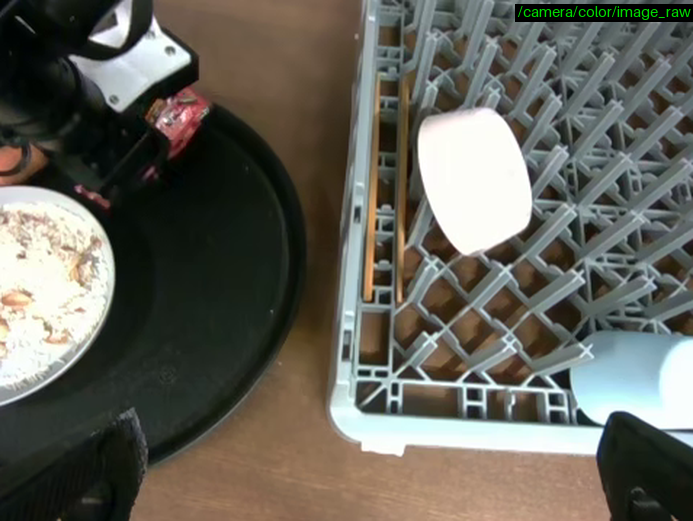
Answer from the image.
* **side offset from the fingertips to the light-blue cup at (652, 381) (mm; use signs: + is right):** 185
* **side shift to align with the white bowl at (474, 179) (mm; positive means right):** 77
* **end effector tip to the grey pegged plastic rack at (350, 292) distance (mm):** 212
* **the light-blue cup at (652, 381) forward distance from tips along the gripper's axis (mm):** 172
